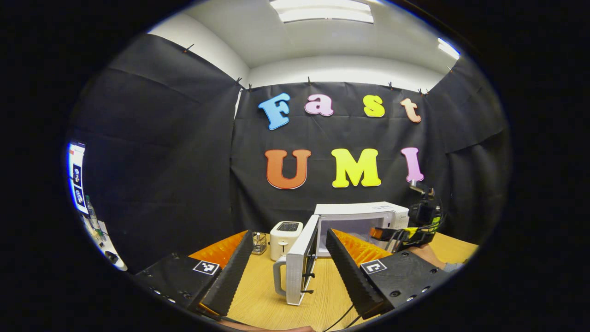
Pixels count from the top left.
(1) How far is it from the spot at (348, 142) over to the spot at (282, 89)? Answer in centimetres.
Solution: Around 74.0 cm, point to point.
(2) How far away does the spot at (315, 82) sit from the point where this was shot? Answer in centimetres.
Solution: Roughly 104.0 cm.
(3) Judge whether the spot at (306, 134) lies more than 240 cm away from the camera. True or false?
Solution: False.
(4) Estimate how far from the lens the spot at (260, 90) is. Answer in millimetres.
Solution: The depth is 1097 mm.
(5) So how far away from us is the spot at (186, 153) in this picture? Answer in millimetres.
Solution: It's 658 mm away.
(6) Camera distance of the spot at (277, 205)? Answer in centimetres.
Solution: Roughly 90.7 cm from the viewpoint.
